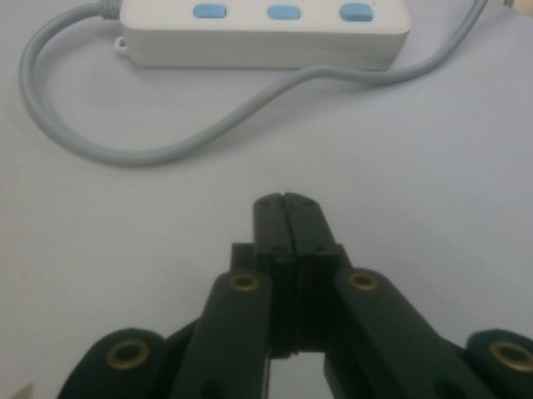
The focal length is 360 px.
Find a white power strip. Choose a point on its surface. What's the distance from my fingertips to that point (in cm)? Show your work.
Where the fingertips would meet: at (279, 220), depth ~ 11.2 cm
White power strip: at (200, 34), depth ~ 19.9 cm
Forward = object depth - fingertip depth = 19.9 - 11.2 = 8.7 cm
Right of the fingertips ~ -3.7 cm
Down from the fingertips ~ -9.8 cm
Distance = sqrt(forward**2 + right**2 + down**2) = sqrt(8.7**2 + (-3.7)**2 + (-9.8)**2) = 13.6 cm
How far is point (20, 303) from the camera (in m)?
0.157
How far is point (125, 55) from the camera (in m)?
0.225
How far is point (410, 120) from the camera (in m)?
0.213
